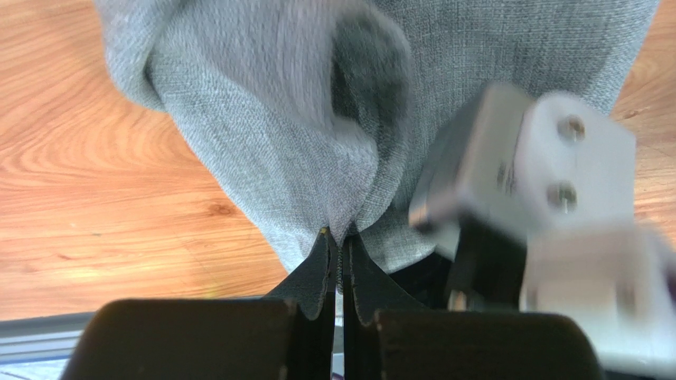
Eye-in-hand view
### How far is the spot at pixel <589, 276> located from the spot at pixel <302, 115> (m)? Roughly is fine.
That's roughly 0.10 meters.

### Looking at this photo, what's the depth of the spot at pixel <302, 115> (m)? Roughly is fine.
Approximately 0.12 meters.

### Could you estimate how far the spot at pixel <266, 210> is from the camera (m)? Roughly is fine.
0.16 meters from the camera.

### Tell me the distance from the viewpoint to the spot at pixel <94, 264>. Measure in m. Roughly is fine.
That's 0.25 meters.

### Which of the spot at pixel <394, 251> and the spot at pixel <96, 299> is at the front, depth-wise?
It's the spot at pixel <394, 251>.

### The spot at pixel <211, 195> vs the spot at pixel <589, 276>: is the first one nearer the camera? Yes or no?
no

